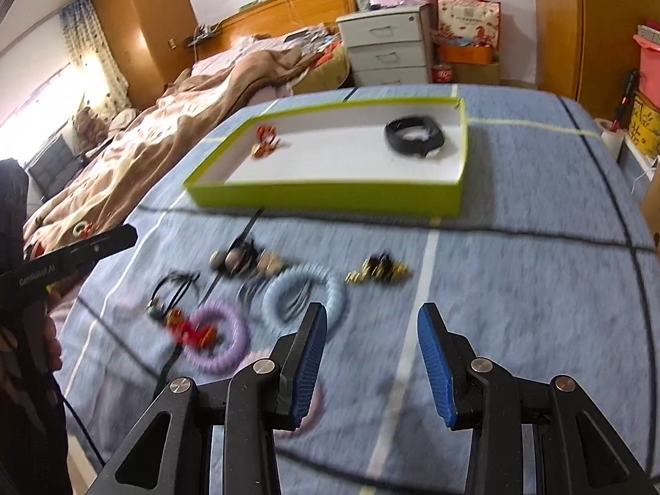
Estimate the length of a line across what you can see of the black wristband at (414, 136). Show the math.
Physical size ~ 5.4 cm
Opposite edges: (385, 136), (444, 136)
Size in the image = 444 - 385 = 59 px
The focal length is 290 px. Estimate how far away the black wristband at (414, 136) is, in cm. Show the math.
Depth = focal length * physical size / size in the image = 290 * 5.4 / 59 = 26.5 cm
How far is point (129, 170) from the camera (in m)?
0.565
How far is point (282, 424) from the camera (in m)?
0.063
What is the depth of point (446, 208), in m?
0.191
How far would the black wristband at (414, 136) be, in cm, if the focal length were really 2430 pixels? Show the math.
Depth = focal length * physical size / size in the image = 2430 * 5.4 / 59 = 222.4 cm
